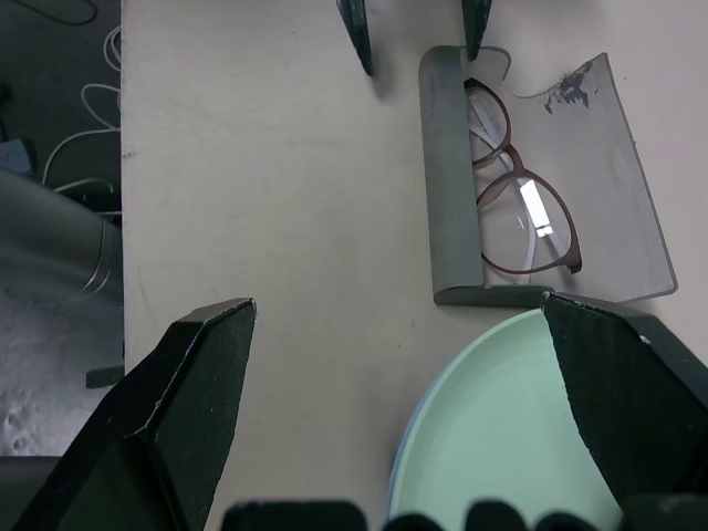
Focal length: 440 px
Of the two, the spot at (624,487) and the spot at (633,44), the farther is the spot at (633,44).
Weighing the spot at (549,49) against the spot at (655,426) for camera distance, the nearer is the spot at (655,426).
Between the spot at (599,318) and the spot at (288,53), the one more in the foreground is the spot at (599,318).
